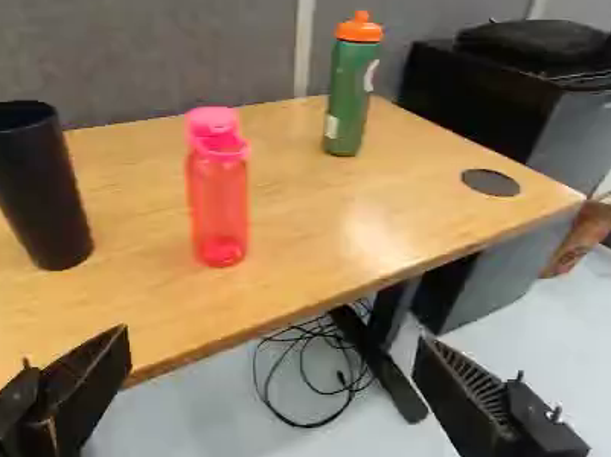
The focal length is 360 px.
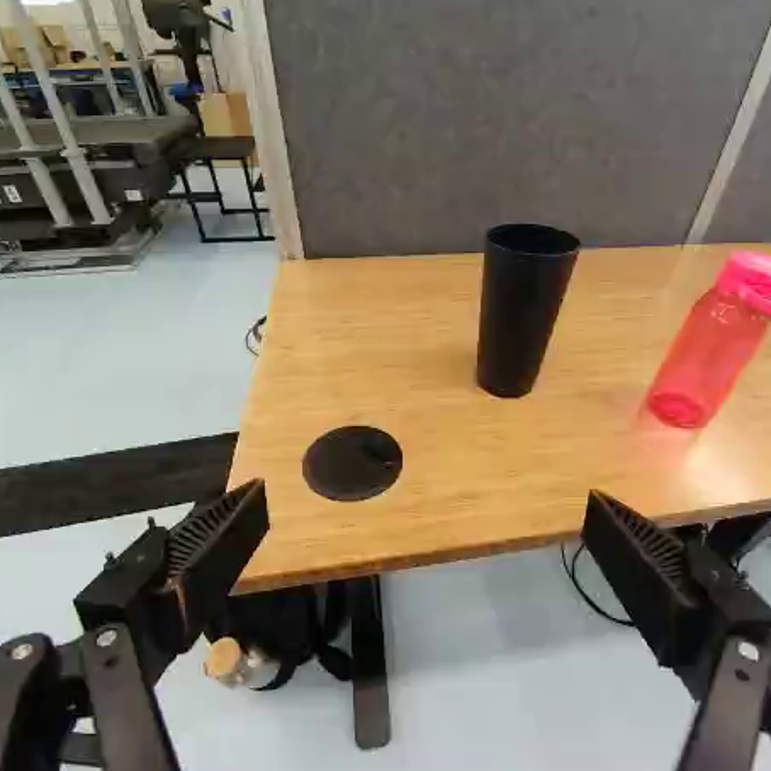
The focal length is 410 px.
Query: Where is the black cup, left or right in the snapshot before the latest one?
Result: left
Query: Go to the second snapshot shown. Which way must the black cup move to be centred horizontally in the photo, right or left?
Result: left
